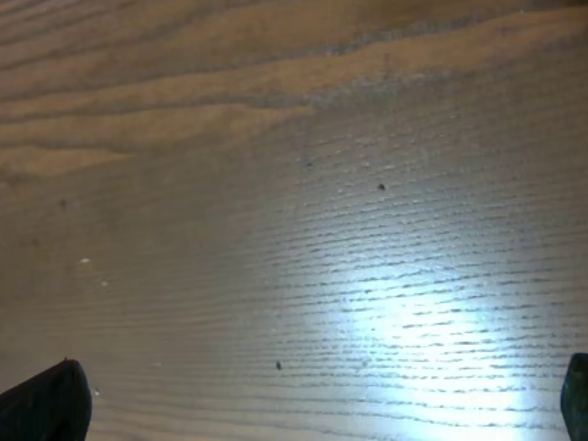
What distance is there between the spot at (178, 438) and the spot at (191, 181)?
(A) 172 mm
(B) 39 mm
(C) 81 mm
(D) 362 mm
Answer: (A) 172 mm
Please report the distance between the lens and the spot at (398, 75).
(A) 924 mm
(B) 420 mm
(C) 191 mm
Answer: (C) 191 mm
Okay, the spot at (178, 438) versus the spot at (191, 181): which one's closer to the camera?
(A) the spot at (178, 438)
(B) the spot at (191, 181)
Answer: (B) the spot at (191, 181)
How far apart, point to point, are the spot at (398, 75) and the spot at (482, 206)?
(A) 32 mm
(B) 131 mm
(C) 16 mm
(D) 65 mm
Answer: (D) 65 mm
